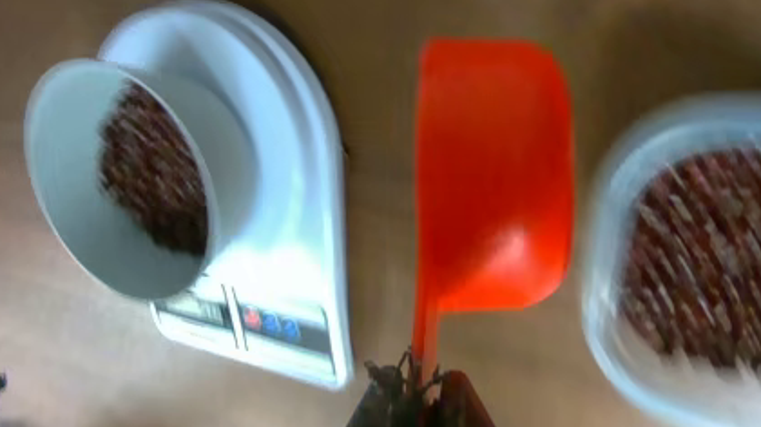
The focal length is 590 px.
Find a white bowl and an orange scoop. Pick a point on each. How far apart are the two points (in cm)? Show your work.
White bowl: at (144, 272), depth: about 30.8 cm
Orange scoop: at (495, 131), depth: about 9.5 cm
Difference in the image plane: about 17.1 cm
Depth difference = 30.8 - 9.5 = 21.3 cm
Total distance = sqrt(difference in the image plane^2 + depth difference^2) = sqrt(17.1^2 + 21.3^2) = 27.3 cm
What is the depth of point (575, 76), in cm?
26.1
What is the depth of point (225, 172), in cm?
26.9
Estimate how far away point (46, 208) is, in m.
0.303
